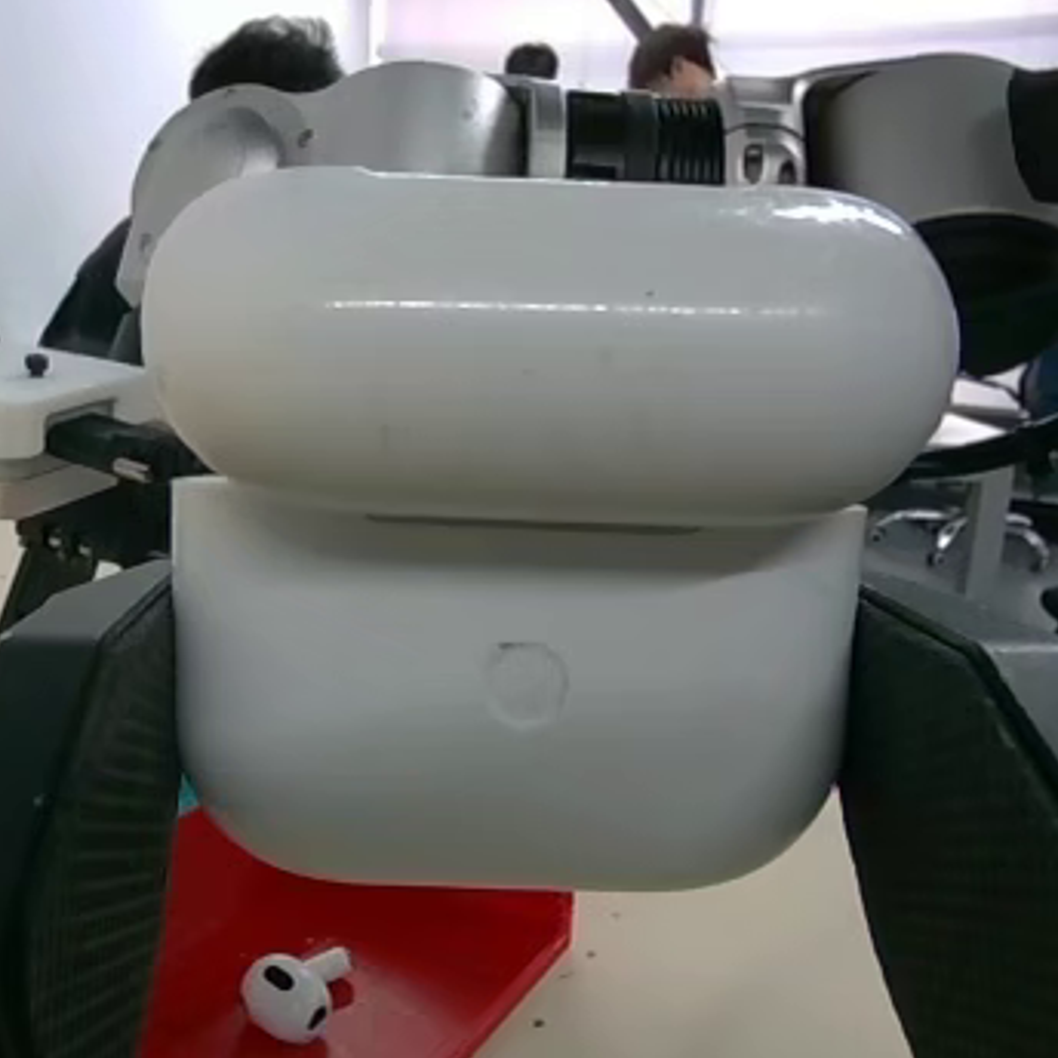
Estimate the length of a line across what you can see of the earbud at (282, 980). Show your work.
Real size ≈ 2.1 cm
Edge pixels: (249, 966), (331, 1003)
Apparent size = √((331 − 249)² + (1003 − 966)²) = 90 px
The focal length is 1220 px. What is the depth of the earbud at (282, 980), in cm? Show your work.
Depth = focal length × real size ÷ apparent size = 1220 × 2.1 ÷ 90 = 28.5 cm
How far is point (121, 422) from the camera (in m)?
0.25
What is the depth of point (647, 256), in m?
0.08
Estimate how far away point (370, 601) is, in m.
0.09
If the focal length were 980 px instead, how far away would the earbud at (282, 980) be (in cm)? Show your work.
Depth = focal length × real size ÷ apparent size = 980 × 2.1 ÷ 90 = 22.9 cm
